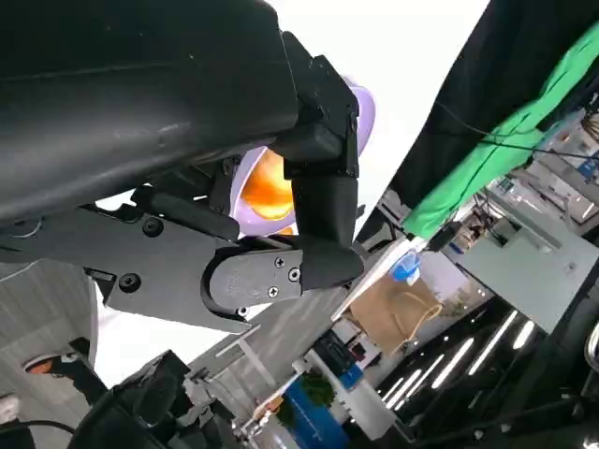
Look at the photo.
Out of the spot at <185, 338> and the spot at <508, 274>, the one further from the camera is the spot at <508, 274>.
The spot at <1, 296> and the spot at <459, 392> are 5.2 metres apart.
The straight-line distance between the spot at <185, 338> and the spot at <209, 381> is 3.3 metres.
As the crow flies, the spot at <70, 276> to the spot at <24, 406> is 1.0 metres.
